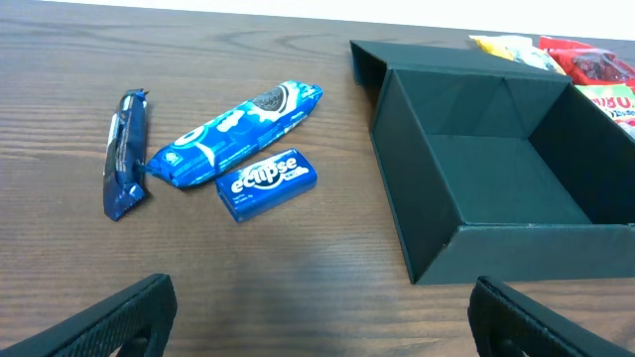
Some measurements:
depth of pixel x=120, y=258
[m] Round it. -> About 0.23 metres
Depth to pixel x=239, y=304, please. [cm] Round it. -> About 22 centimetres
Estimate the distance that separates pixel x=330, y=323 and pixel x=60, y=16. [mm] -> About 559 millimetres
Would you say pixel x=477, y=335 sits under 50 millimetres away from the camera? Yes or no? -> No
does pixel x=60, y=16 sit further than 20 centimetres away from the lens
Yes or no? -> Yes
